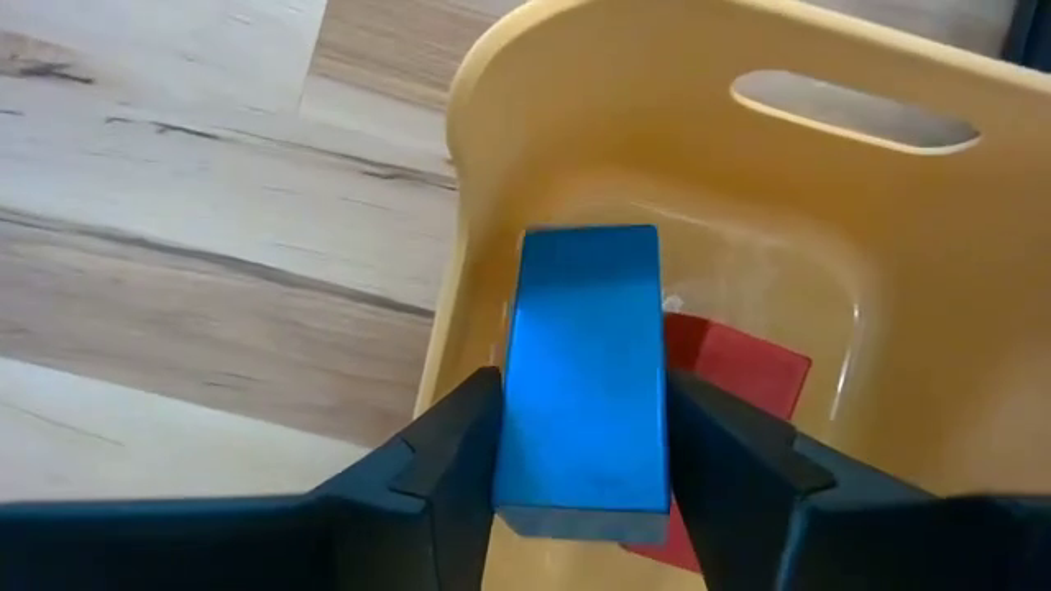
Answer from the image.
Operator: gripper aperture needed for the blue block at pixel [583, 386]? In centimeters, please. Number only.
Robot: 2.8
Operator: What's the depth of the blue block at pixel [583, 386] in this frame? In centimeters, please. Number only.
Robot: 9.2
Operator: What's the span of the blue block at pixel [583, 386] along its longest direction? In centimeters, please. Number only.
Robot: 5.8
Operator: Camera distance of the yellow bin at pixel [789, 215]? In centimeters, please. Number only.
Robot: 15.3
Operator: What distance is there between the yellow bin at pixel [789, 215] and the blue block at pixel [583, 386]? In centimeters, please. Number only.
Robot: 9.7
